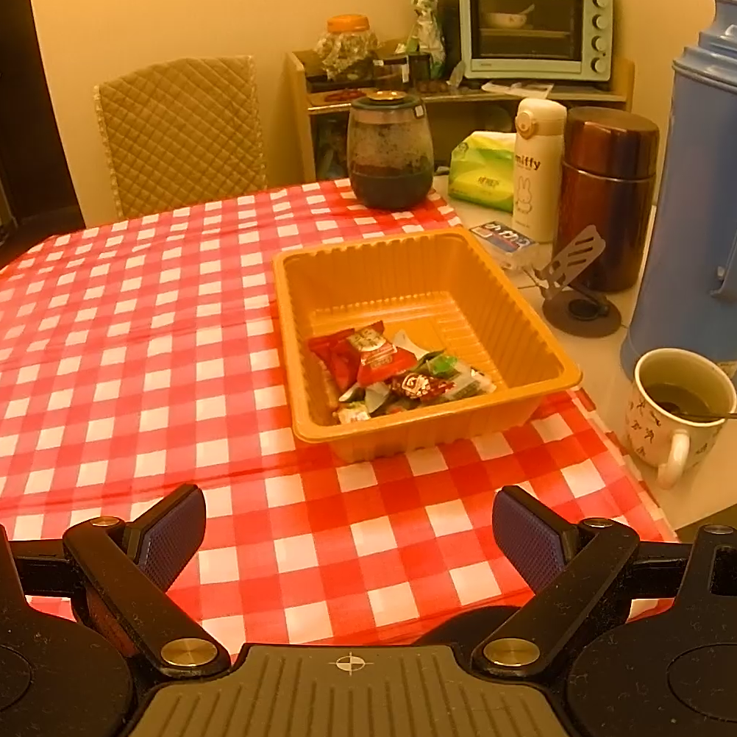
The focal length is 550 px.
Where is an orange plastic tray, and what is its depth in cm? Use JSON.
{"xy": [506, 302], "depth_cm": 48.2}
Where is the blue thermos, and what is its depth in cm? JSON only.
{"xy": [727, 177], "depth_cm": 30.7}
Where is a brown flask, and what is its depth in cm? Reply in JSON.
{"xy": [609, 192], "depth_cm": 52.2}
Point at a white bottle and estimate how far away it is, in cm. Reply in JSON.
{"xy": [535, 162], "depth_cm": 62.2}
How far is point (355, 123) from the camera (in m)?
0.736
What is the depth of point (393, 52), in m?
1.396
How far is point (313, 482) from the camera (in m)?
0.412
